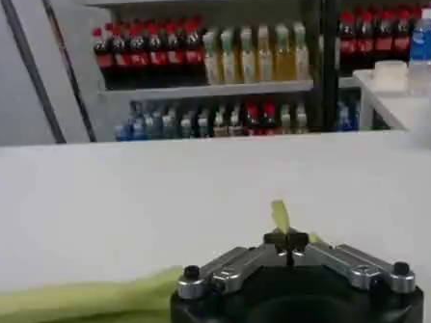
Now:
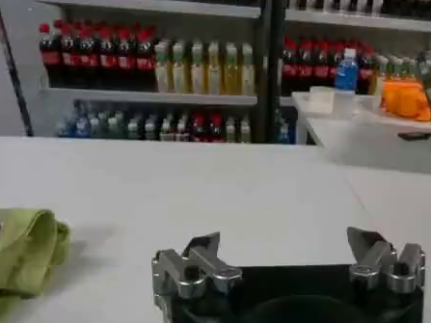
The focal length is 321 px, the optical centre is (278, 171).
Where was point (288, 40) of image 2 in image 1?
[344, 12]
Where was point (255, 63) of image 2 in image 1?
[309, 42]
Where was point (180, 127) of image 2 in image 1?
[234, 120]
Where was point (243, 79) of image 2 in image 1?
[297, 62]
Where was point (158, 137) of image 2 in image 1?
[212, 132]
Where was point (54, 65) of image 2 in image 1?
[108, 67]
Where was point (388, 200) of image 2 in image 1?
out of view
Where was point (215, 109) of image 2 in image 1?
[268, 97]
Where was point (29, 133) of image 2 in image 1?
[91, 137]
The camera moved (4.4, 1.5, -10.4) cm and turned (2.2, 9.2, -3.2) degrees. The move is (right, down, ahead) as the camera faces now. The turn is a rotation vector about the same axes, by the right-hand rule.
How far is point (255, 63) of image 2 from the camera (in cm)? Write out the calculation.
Match in image 1: (309, 42)
Lens distortion: small
Without the rotation = (309, 42) rotated by (-2.2, -9.2, 3.2) degrees = (264, 57)
Disparity in x = 264 - 255 = 9 px, too small to triangulate
Depth: about 139.8 cm
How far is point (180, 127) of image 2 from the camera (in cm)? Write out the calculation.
Match in image 1: (234, 120)
Lens distortion: small
Without the rotation = (234, 120) rotated by (-2.2, -9.2, 3.2) degrees = (183, 127)
Disparity in x = 183 - 180 = 3 px, too small to triangulate
Depth: about 144.8 cm
